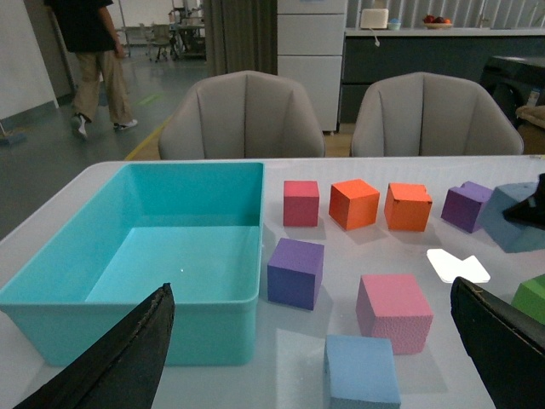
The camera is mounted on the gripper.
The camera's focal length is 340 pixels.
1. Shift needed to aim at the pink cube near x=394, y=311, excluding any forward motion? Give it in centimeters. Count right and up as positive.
[11.4, -18.8]
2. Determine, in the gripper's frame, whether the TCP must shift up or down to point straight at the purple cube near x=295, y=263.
down
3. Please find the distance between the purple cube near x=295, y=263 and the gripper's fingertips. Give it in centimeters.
30.5
